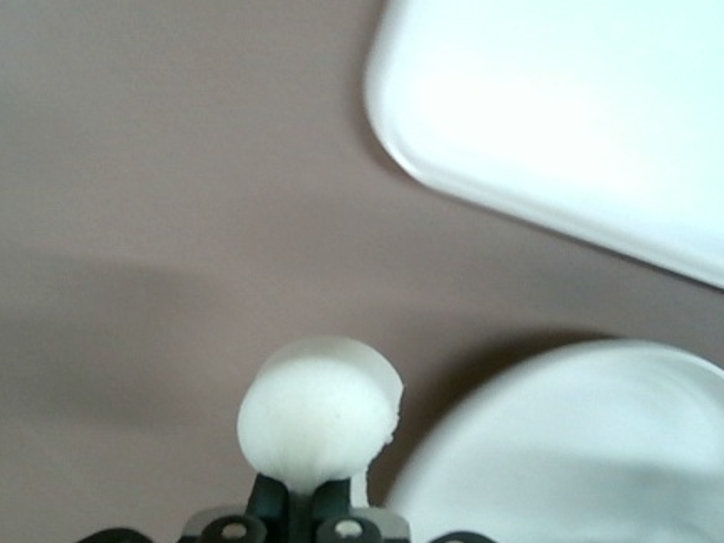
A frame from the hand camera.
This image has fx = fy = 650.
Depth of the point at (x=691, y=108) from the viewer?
10.8 inches

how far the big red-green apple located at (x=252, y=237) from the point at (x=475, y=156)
I can't tell, because I don't see any big red-green apple.

